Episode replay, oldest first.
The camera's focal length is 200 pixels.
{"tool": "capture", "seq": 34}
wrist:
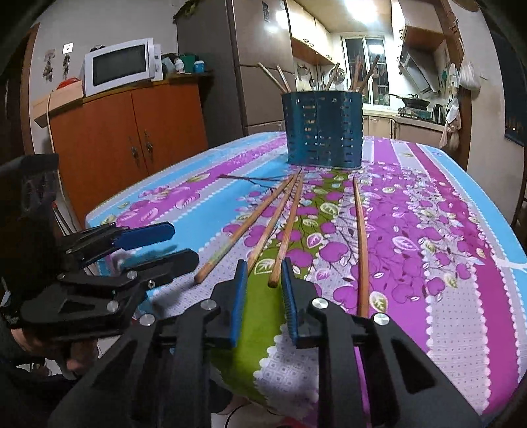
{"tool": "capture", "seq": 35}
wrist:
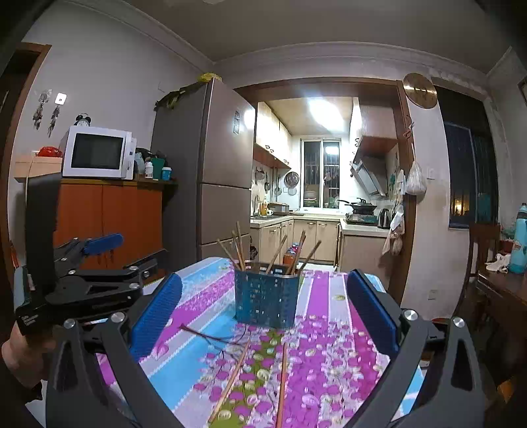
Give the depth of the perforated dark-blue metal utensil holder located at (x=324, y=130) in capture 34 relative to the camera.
31.0 centimetres
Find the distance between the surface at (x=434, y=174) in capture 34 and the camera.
28.7 centimetres
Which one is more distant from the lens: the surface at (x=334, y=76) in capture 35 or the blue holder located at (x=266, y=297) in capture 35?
the surface at (x=334, y=76) in capture 35
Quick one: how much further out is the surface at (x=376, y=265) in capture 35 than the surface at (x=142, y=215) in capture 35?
64.3 centimetres
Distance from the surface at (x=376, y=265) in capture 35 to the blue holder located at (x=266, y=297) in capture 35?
160.3 centimetres
